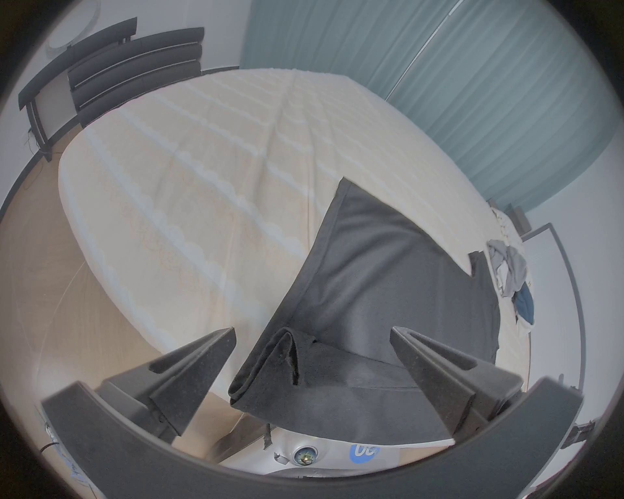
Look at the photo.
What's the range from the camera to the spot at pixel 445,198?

43.9 centimetres.

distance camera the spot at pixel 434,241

28.3 centimetres.

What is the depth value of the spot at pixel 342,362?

14.5 centimetres.

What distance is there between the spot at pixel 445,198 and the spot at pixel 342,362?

56.7 centimetres.

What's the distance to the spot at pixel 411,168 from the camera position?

41.3 centimetres.

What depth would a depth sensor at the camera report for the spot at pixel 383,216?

24.4 centimetres.

